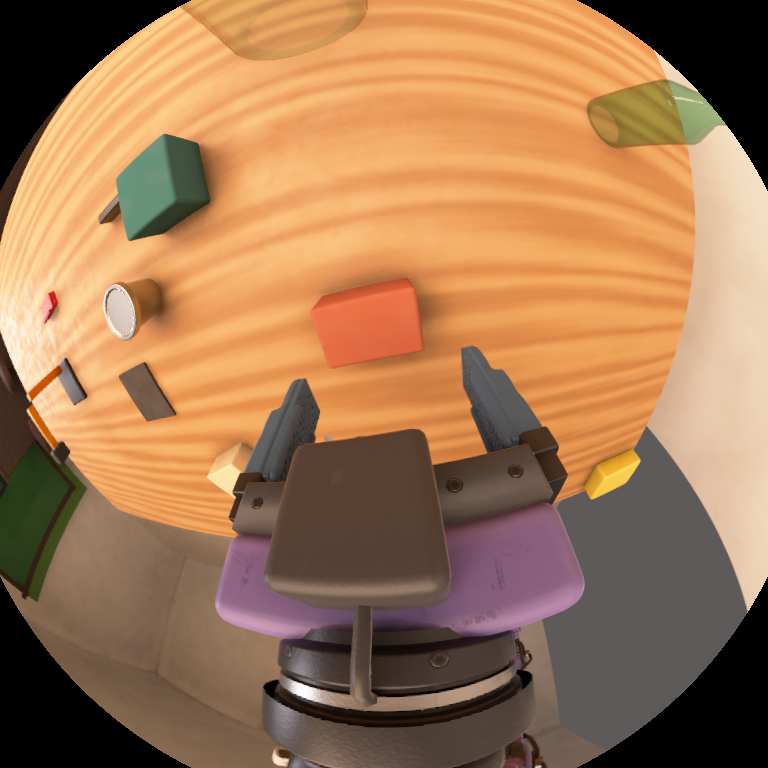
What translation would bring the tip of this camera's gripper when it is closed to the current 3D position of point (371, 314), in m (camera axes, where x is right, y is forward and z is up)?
(-0.011, 0.049, 0.056)

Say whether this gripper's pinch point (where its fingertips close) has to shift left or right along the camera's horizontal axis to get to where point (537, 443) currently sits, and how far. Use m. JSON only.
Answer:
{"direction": "right", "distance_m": 0.052}

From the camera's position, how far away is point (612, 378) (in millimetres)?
309

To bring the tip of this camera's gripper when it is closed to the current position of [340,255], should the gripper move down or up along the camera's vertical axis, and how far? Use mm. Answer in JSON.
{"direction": "up", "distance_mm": 121}

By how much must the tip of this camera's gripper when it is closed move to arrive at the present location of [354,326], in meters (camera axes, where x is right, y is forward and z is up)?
(-0.026, 0.055, 0.047)

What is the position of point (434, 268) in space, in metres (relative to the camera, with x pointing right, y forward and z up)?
(0.049, 0.232, 0.112)

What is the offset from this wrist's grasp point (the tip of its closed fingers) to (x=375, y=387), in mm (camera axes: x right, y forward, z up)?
(-11, 150, -6)

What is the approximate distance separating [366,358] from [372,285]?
70 millimetres

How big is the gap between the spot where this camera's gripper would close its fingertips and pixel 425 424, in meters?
0.20

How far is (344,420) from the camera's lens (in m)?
0.34

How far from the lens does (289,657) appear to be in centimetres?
3.0

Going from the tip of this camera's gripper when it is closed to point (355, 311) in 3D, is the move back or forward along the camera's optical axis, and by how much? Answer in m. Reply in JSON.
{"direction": "forward", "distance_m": 0.047}

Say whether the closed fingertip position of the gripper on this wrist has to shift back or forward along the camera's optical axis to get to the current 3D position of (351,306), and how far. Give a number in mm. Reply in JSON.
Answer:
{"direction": "forward", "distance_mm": 45}

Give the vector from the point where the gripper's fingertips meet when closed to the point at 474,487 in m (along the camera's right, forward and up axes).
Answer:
(0.023, -0.096, -0.029)

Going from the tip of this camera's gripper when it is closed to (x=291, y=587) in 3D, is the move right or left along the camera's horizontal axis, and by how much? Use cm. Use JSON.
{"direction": "left", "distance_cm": 1.6}

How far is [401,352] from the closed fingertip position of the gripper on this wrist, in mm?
75

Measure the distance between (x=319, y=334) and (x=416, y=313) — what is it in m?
0.08

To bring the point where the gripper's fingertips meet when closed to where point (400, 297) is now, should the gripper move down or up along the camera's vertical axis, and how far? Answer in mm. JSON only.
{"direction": "up", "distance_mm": 68}

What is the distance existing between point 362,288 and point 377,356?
65 millimetres

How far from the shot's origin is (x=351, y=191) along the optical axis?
189 millimetres
